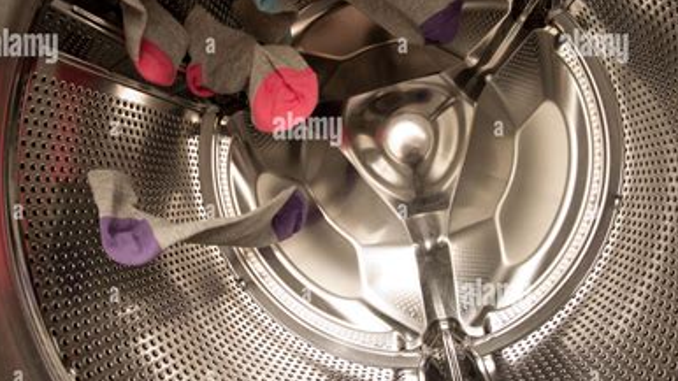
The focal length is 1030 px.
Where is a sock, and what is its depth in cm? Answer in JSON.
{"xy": [162, 232], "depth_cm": 89.4}
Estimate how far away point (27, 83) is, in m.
0.887
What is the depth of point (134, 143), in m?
1.002
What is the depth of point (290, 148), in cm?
113.6
